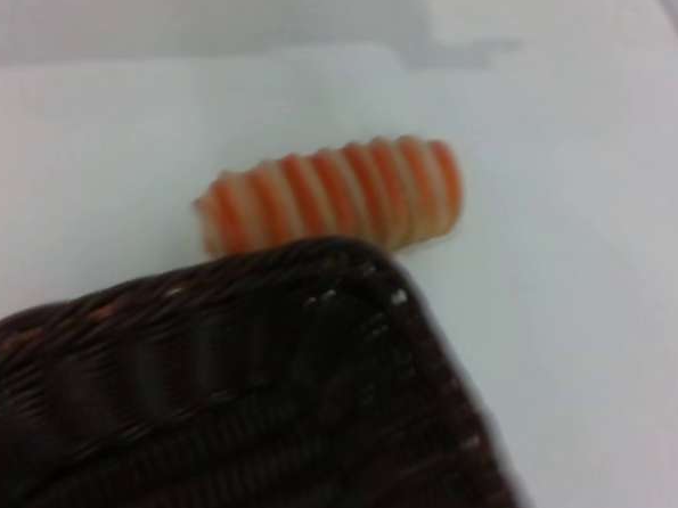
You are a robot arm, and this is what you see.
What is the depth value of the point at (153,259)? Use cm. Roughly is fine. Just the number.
35

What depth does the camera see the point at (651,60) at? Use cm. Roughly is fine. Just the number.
51

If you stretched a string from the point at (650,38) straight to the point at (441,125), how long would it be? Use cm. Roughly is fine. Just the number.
21

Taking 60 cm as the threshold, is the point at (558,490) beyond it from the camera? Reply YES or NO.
NO

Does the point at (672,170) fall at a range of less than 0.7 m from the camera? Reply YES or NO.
YES

